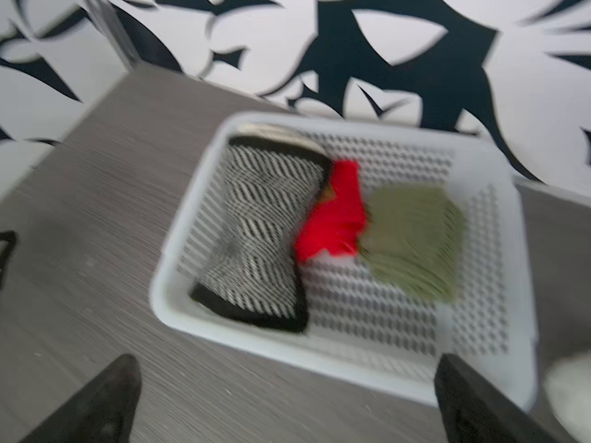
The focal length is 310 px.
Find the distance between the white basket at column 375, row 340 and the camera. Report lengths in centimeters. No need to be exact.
~35 cm.

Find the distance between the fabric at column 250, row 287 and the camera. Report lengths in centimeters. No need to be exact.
~32 cm.

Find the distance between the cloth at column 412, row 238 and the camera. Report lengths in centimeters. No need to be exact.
~34 cm.

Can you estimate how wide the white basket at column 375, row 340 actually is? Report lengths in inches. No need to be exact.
~11 in.

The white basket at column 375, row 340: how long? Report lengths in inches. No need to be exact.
~15 in.

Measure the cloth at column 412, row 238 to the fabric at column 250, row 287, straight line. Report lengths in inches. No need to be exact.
~7 in.

